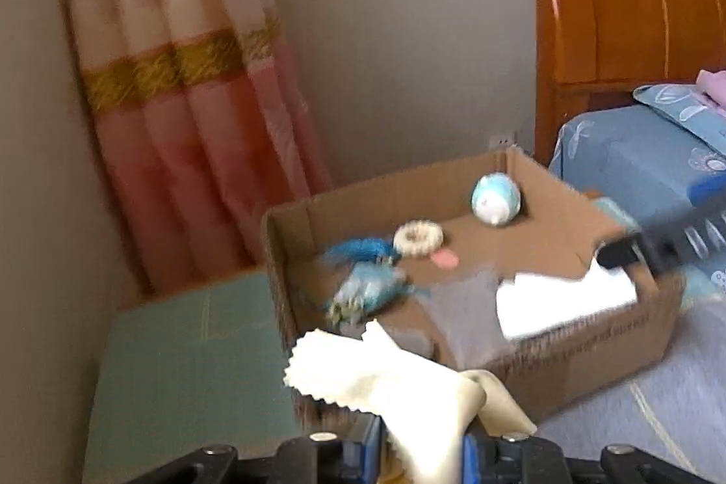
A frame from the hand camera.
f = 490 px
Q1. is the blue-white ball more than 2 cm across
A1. yes

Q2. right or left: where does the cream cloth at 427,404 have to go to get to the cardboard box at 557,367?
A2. right

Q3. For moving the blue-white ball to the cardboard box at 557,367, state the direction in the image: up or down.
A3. down

